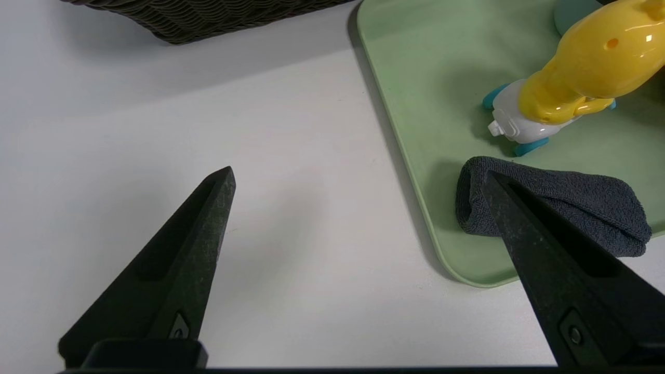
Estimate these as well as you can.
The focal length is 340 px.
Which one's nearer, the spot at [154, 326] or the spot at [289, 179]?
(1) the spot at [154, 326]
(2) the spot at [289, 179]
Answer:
(1) the spot at [154, 326]
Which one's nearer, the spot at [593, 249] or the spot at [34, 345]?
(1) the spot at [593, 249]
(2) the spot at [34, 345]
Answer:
(1) the spot at [593, 249]
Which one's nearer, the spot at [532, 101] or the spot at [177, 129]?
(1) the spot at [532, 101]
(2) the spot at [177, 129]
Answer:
(1) the spot at [532, 101]
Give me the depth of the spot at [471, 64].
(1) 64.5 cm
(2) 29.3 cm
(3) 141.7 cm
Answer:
(2) 29.3 cm
